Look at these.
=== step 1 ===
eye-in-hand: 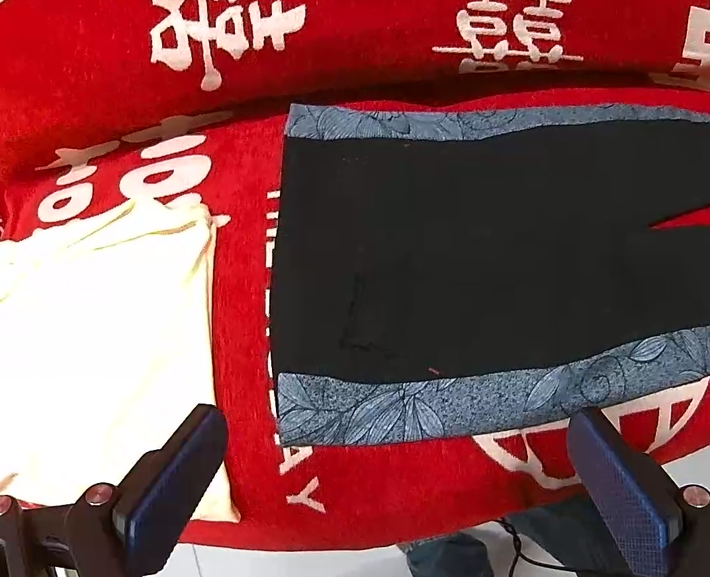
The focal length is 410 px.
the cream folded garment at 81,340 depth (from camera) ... 0.43 m.
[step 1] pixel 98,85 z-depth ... 0.44 m.
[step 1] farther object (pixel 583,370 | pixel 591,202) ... Pixel 591,202.
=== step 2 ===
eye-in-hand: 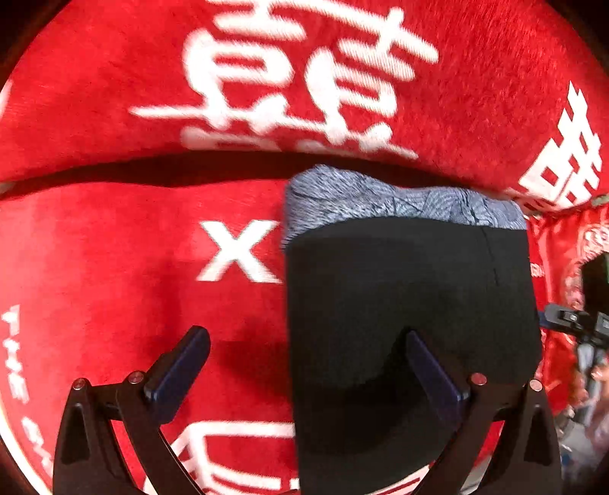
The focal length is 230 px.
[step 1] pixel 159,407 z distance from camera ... 0.39 m.
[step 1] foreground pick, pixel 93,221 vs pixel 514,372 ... Pixel 514,372.
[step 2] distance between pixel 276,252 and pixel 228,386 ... 0.11 m.
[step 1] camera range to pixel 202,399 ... 0.38 m.
